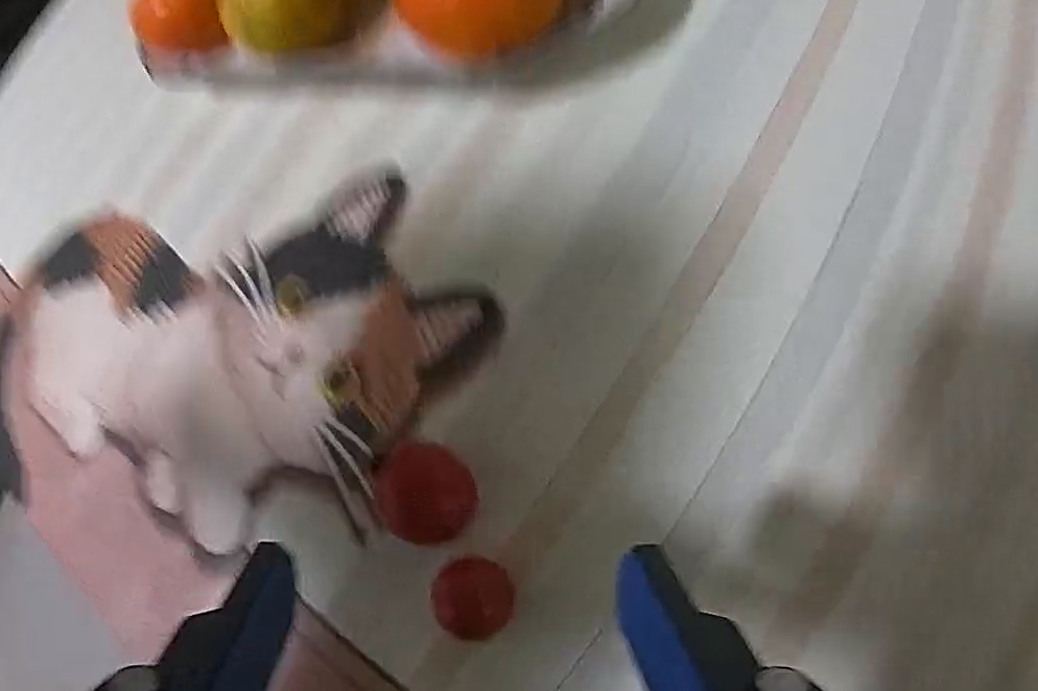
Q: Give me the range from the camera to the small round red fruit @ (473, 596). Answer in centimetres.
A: 19
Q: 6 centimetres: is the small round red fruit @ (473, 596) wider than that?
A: no
